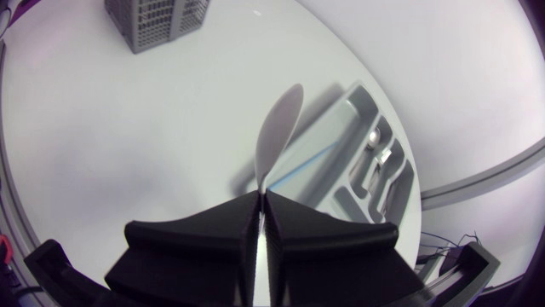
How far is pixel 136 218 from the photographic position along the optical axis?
0.17 m

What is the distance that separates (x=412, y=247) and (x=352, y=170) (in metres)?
0.37

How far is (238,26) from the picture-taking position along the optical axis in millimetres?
354

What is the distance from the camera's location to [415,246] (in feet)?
1.28

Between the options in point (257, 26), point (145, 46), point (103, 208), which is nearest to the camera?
point (103, 208)

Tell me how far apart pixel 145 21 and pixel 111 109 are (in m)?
0.13

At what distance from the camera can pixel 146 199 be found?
187 mm

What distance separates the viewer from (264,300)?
0.649 feet

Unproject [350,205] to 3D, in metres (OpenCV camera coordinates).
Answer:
(0.137, 0.099, 0.277)

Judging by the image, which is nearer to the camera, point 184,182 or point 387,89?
point 184,182

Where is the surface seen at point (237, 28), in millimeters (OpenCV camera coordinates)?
(-57, -240, 351)

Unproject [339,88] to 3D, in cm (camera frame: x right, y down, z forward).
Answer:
(18.1, -13.5, 43.3)

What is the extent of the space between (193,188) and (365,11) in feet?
2.23

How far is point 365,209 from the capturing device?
0.884 feet

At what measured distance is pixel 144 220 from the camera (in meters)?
0.18

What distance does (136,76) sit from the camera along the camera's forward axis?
226mm

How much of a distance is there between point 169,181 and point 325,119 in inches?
9.29

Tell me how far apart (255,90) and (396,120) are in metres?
0.52

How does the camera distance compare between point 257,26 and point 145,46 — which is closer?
point 145,46

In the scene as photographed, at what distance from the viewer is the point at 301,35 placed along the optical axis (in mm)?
450

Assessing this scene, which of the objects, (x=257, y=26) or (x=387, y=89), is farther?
(x=387, y=89)

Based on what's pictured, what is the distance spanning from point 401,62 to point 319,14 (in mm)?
333

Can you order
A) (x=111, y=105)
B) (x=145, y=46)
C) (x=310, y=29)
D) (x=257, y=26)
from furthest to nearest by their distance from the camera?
(x=310, y=29), (x=257, y=26), (x=145, y=46), (x=111, y=105)
